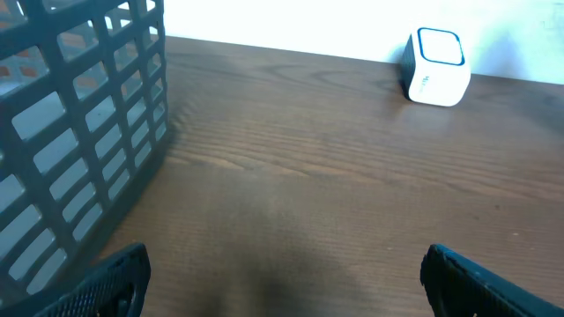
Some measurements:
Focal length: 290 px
the depth at the basket? (in inches) Answer in JSON. Answer: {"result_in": 6.4}
